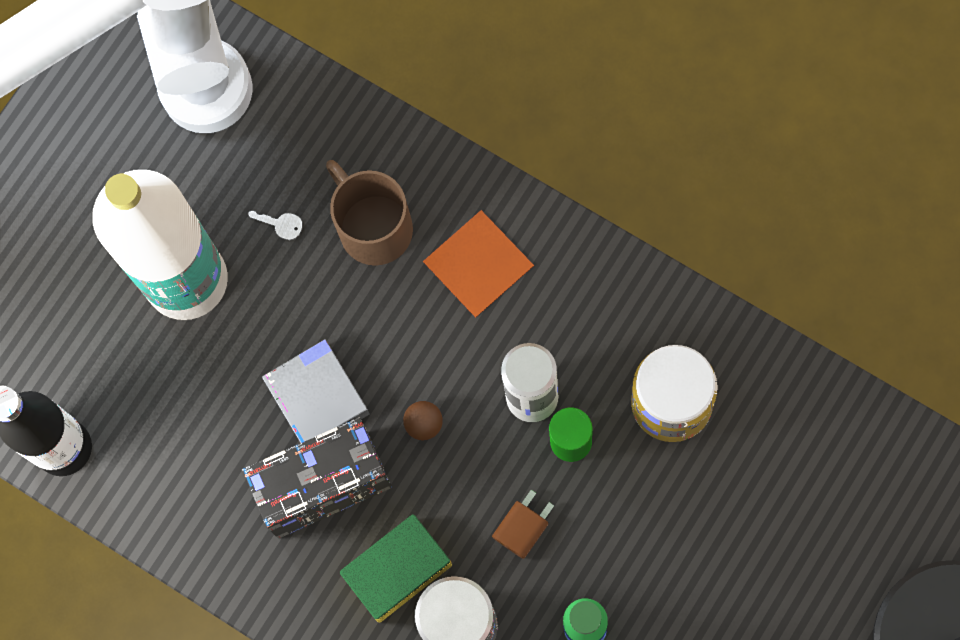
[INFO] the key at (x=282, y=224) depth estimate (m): 2.2
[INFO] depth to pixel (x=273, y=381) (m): 2.1
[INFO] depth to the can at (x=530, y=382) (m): 2.0
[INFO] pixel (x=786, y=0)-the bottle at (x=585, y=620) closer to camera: bottle at (x=585, y=620)
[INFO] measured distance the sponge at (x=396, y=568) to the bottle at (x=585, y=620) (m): 0.2
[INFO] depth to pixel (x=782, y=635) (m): 2.0
